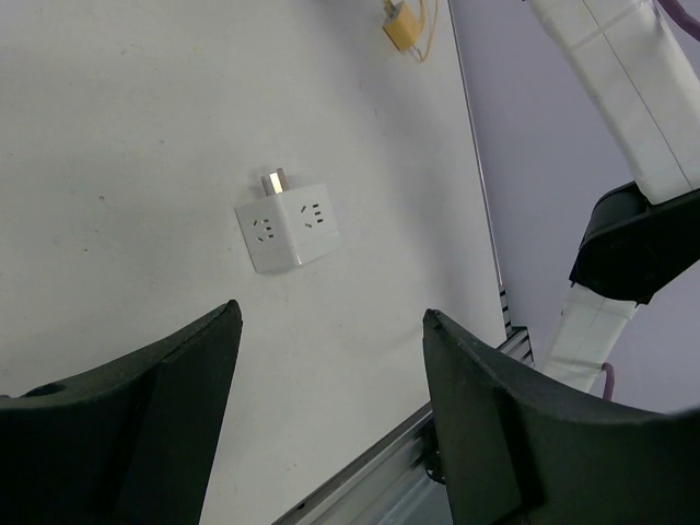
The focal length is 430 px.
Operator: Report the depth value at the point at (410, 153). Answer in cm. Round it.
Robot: 58
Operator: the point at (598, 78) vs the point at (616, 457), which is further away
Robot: point at (598, 78)
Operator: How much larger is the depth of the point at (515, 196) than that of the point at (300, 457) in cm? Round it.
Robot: 39
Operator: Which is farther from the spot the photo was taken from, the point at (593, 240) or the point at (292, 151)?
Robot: point at (292, 151)
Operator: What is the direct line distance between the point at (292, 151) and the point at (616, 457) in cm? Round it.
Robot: 40
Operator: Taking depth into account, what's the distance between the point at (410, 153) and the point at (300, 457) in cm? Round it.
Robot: 40
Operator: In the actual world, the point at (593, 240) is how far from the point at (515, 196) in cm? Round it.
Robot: 48
